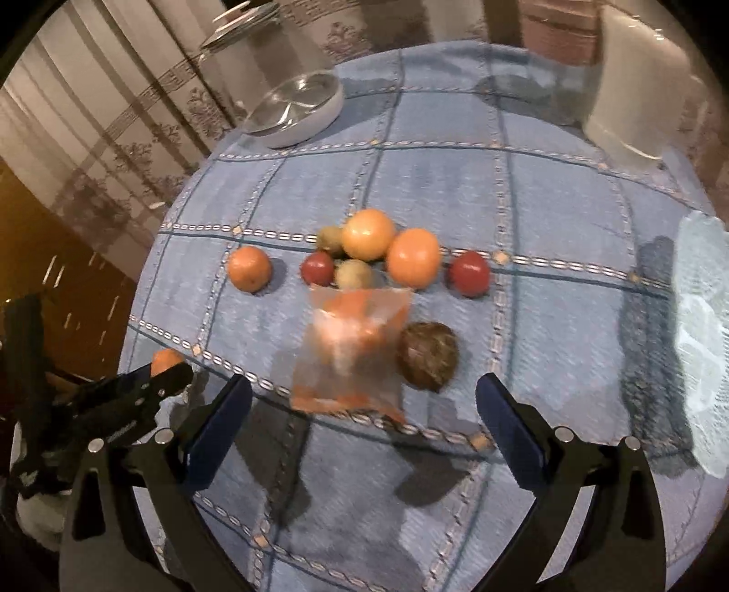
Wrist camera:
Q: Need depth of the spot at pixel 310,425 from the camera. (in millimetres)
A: 182
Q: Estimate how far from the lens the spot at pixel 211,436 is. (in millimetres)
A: 72
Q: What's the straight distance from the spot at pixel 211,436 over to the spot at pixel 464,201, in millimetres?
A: 228
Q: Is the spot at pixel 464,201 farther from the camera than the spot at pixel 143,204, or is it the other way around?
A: spot at pixel 143,204
